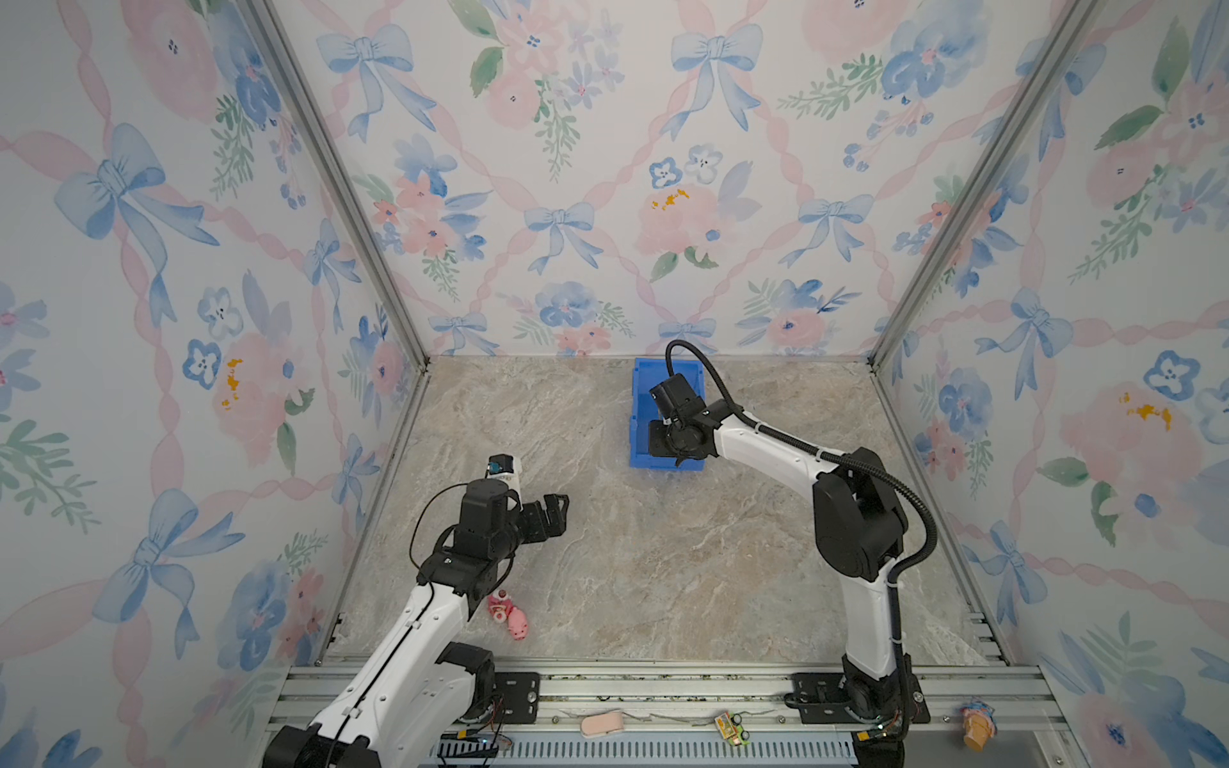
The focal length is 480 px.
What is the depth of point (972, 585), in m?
0.92
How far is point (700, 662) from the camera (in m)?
0.80
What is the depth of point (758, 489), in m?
0.99
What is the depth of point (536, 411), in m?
1.12
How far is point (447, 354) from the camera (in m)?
1.25
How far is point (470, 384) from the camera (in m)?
1.17
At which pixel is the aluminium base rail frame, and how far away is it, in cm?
(598, 714), 73.6 cm
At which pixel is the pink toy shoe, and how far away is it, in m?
(499, 605), 0.806 m
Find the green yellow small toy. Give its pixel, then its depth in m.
(730, 726), 0.711 m
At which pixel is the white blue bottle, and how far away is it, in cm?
(502, 466), 74.3 cm
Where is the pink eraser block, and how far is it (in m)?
(598, 724), 0.714 m
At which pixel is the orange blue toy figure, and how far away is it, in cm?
(980, 720), 71.1 cm
